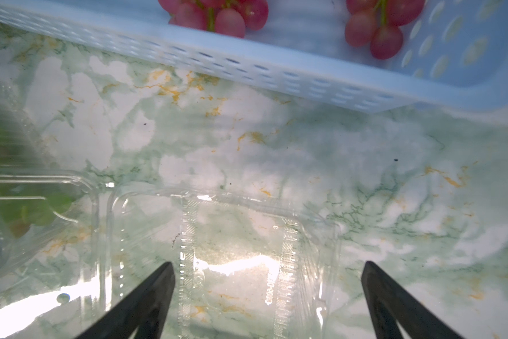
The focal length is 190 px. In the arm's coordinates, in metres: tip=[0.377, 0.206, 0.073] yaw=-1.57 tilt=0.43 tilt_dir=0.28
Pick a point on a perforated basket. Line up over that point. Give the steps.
Perforated basket: pixel (459, 64)
Spot straight below the gripper: (273, 226)
Error right in the image ≈ 0.076 m
Error up in the image ≈ 0.088 m
Image right, in the arm's axes = (cos(yaw), sin(yaw)) = (cos(-1.57), sin(-1.57)) = (0.001, -1.000)
Image up, in the arm's axes = (-sin(yaw), cos(yaw)) = (1.000, 0.001)
Move = error right × image right + error up × image up = 0.076 × (0.001, -1.000) + 0.088 × (1.000, 0.001) = (0.088, -0.076) m
New position = tip + move = (0.377, 0.206) + (0.088, -0.076) = (0.465, 0.130) m
Length of the move = √(0.088² + (-0.076)²) = 0.116 m
Lined up already (within 0.02 m)? 0.116 ≥ 0.02, so no
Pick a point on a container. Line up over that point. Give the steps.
Container: pixel (253, 254)
Spot straight below the gripper: (273, 226)
Error right in the image ≈ -0.017 m
Error up in the image ≈ -0.024 m
Image right, in the arm's axes = (cos(yaw), sin(yaw)) = (cos(-1.57), sin(-1.57)) = (0.001, -1.000)
Image up, in the arm's axes = (-sin(yaw), cos(yaw)) = (1.000, 0.001)
Move = error right × image right + error up × image up = -0.017 × (0.001, -1.000) + (-0.024) × (1.000, 0.001) = (-0.024, 0.017) m
New position = tip + move = (0.377, 0.206) + (-0.024, 0.017) = (0.353, 0.223) m
Length of the move = √((-0.024)² + 0.017²) = 0.029 m
Lined up already (within 0.02 m)? 0.029 ≥ 0.02, so no
